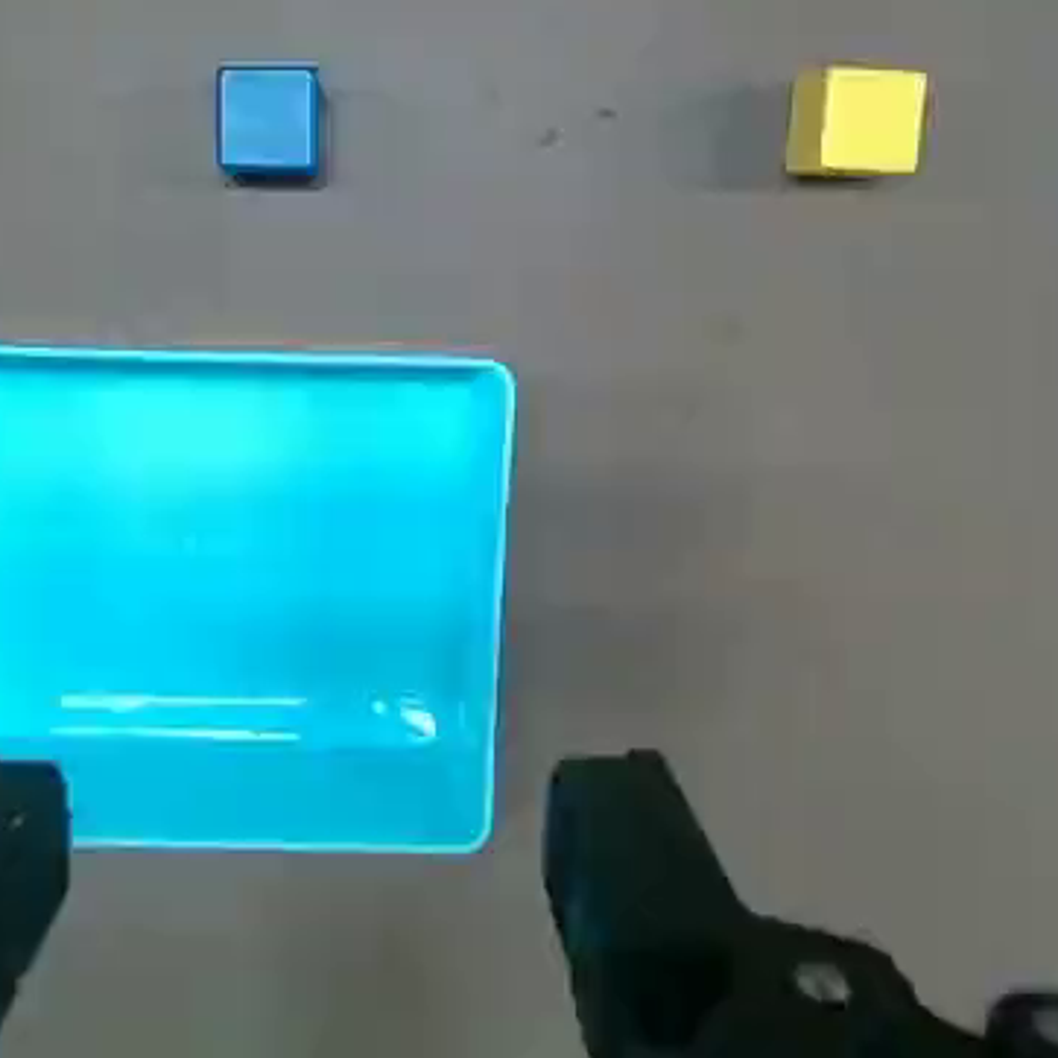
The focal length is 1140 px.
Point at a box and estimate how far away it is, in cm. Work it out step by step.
Location: (156, 583)
Opposite edges: (150, 850), (161, 353)
Apparent span = sqrt((161 - 150)^2 + (850 - 353)^2) = 497 px
Actual span: about 25.2 cm
Distance from the camera = focal length * actual span / apparent span = 1140 * 25.2 / 497 = 57.8 cm
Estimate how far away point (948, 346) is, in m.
0.62
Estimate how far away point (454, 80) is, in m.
0.59
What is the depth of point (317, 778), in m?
0.61
